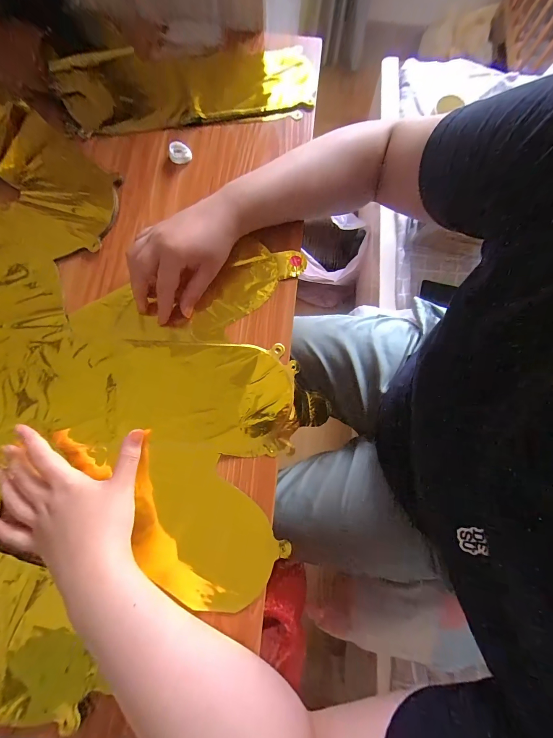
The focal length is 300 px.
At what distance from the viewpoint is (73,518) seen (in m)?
0.265

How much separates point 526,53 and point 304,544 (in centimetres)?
176.5

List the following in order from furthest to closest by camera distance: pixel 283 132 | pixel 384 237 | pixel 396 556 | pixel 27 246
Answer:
1. pixel 384 237
2. pixel 396 556
3. pixel 283 132
4. pixel 27 246

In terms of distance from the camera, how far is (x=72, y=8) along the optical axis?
0.452 metres

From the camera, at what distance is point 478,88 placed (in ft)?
2.839

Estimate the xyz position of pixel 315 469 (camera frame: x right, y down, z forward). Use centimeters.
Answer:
(7.5, 18.9, 57.2)

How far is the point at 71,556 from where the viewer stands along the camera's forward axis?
0.251 m

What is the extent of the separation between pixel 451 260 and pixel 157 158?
69.1 cm

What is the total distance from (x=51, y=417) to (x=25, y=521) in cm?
10.0

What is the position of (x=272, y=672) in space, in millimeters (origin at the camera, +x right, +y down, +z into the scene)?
(-3, 260, 260)

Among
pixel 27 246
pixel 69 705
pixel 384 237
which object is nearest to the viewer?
pixel 69 705

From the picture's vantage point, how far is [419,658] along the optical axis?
49.8 cm

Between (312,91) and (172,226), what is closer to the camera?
(172,226)

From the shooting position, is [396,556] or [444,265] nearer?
[396,556]

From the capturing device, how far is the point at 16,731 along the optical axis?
25.3 centimetres

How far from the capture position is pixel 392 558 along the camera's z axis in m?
0.484

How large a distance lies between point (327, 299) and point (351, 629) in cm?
93.2

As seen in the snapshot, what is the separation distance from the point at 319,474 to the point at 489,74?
1193 mm

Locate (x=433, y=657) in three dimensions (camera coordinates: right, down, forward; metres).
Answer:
(0.256, 0.468, 0.495)

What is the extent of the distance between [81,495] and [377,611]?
51.7 cm

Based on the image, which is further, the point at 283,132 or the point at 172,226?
the point at 283,132

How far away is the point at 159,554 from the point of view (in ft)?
1.009

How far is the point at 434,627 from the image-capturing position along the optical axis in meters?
0.501
